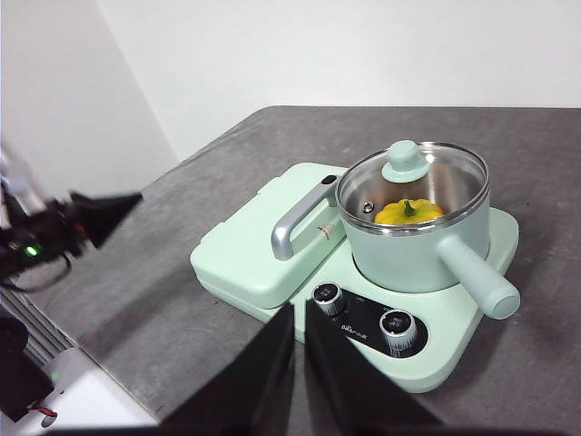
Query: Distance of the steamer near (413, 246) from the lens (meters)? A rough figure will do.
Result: Roughly 0.39 m from the viewpoint.
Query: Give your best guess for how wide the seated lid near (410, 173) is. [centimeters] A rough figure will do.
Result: That'd be about 9 cm.
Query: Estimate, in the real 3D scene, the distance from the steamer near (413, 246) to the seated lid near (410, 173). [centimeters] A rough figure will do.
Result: About 7 cm.
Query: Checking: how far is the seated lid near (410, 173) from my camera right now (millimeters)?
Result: Approximately 406 mm.
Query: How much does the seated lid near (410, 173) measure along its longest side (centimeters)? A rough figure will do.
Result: Probably 15 cm.
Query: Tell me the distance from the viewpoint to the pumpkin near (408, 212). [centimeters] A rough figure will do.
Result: I'd say 44 cm.
